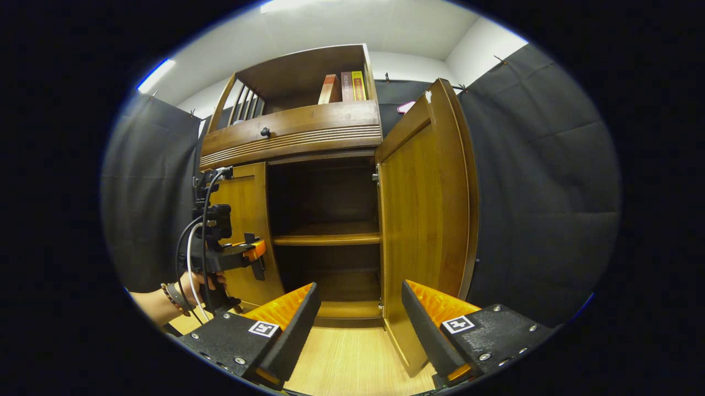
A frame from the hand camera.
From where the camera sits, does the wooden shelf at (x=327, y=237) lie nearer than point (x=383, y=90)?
Yes.
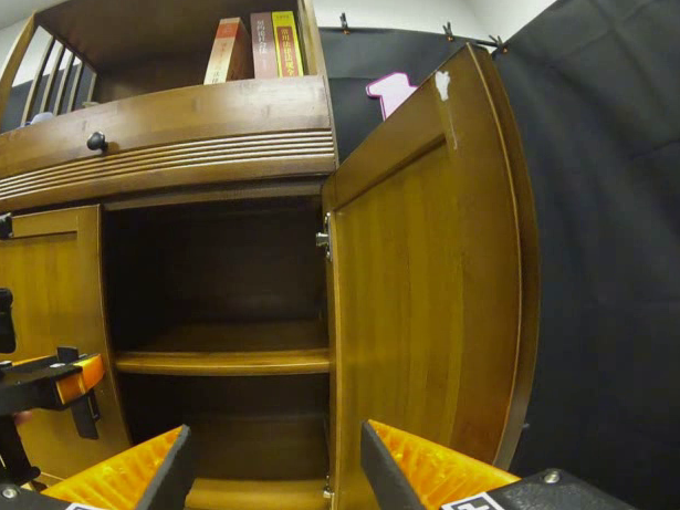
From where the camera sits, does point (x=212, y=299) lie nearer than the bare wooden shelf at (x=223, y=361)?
No.
